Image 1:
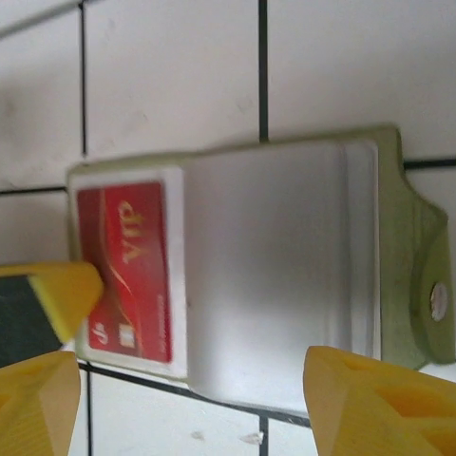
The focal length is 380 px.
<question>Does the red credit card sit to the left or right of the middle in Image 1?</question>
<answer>left</answer>
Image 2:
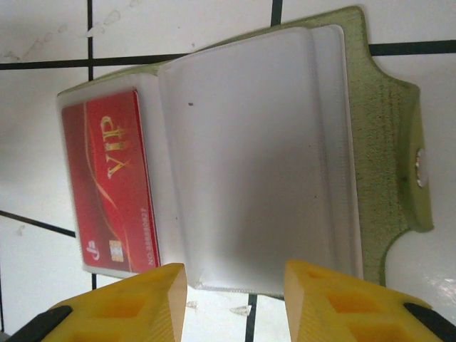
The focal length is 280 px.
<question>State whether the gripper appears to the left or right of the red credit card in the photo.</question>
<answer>right</answer>
